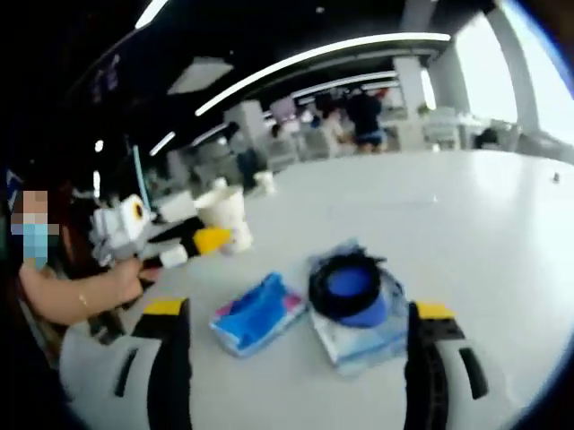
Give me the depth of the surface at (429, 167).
0.575 metres
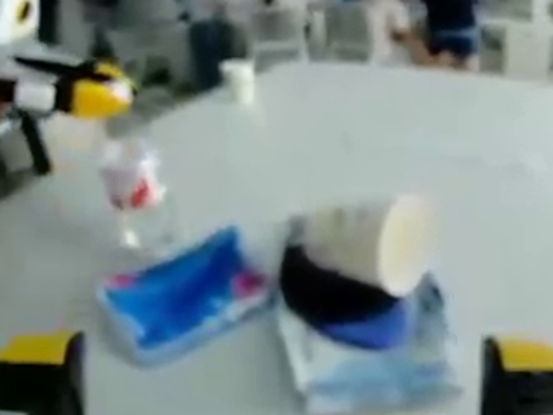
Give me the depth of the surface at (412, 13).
2.280 metres
